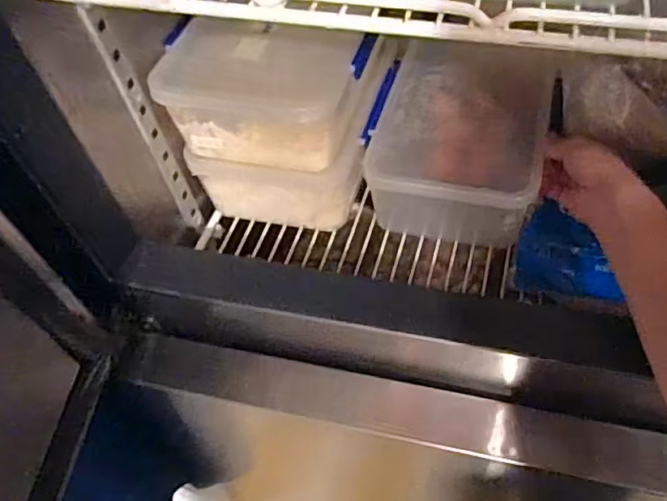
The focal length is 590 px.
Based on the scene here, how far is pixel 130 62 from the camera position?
1.666ft

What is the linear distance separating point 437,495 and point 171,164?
1.034m

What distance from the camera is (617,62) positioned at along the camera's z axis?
0.525m

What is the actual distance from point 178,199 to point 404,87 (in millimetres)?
253

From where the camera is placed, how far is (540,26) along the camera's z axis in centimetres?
30.5

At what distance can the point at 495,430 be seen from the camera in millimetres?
1004

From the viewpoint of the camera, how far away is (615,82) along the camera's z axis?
0.528 m

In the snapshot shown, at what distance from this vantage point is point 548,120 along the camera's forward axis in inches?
22.24

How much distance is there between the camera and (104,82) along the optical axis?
485mm

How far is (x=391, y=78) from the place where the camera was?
62.9 cm

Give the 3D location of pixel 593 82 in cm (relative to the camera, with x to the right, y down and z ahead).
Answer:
(24.3, -15.7, 53.5)

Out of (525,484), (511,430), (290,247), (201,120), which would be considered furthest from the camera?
(525,484)

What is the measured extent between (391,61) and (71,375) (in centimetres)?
44.9

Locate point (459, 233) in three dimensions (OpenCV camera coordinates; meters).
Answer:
(0.130, -0.017, 0.589)

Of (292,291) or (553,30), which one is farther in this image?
(292,291)

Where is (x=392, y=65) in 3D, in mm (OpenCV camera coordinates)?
(67, -202, 655)

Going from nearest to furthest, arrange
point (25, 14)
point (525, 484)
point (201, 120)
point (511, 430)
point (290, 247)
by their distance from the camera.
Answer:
point (25, 14) < point (201, 120) < point (290, 247) < point (511, 430) < point (525, 484)

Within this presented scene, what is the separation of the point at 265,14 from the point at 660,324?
1.035 feet

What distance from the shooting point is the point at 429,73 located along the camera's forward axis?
62.2cm

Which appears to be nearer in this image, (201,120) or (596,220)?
(596,220)

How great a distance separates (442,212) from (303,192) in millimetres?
142

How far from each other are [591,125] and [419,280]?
220 millimetres

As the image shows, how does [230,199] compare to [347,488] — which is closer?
[230,199]
